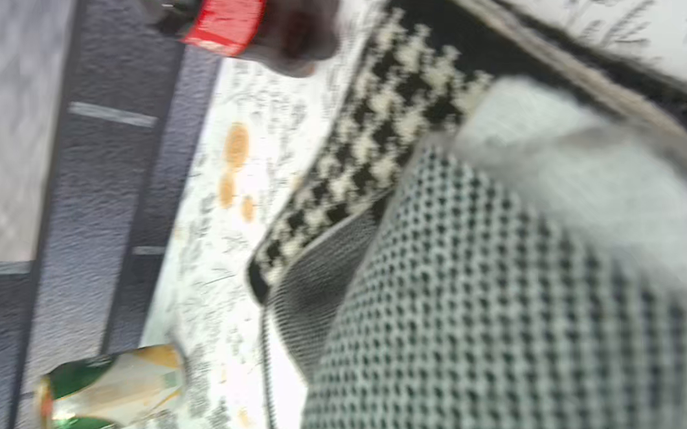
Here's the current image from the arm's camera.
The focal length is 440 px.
the spot at (111, 65) to the spot at (219, 167) straight line (millimeters):
132
the spot at (190, 323) distance from viewpoint (millimeters):
454
camera depth of the spot at (219, 167) (millimeters):
422
